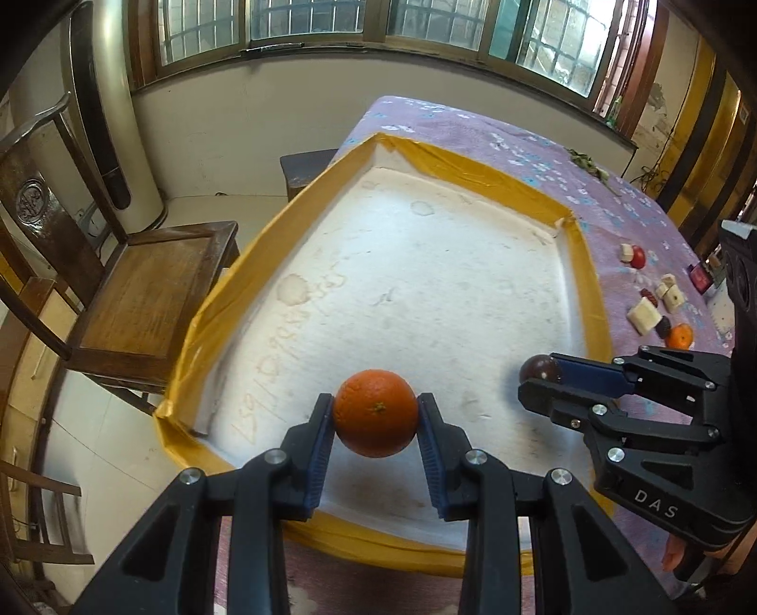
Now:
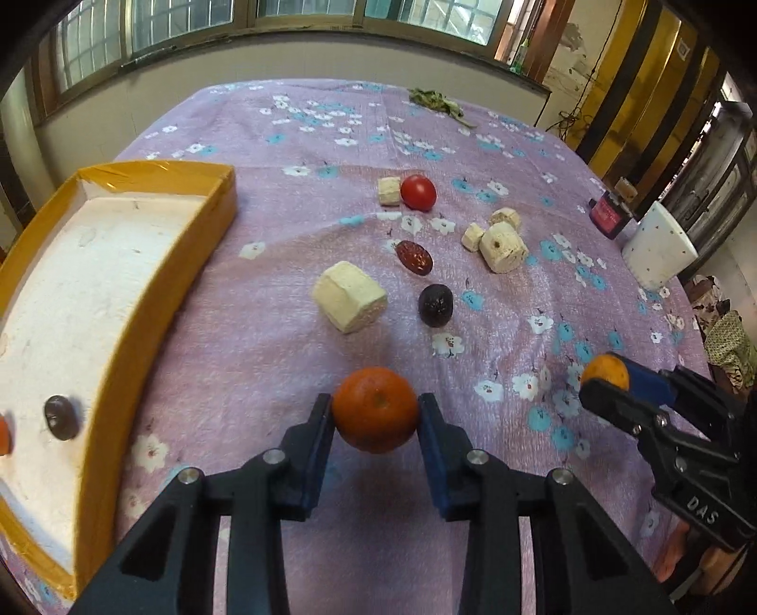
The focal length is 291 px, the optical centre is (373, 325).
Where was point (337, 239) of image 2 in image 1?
[621, 280]
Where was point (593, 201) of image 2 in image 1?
[691, 266]
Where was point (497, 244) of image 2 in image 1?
[675, 297]
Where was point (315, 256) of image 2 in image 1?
[615, 288]
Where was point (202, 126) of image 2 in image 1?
[446, 140]
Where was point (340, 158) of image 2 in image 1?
[581, 215]
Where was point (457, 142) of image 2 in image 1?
[619, 210]
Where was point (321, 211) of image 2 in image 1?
[599, 257]
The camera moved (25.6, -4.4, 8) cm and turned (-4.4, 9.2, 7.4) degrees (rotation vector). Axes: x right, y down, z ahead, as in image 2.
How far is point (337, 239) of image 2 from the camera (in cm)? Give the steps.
Match in image 1: (621, 280)
Lens distortion: too large to triangulate
Depth: about 19.4 cm
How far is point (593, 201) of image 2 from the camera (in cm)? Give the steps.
Match in image 1: (691, 266)
Lens distortion: too large to triangulate
Depth: about 32.4 cm
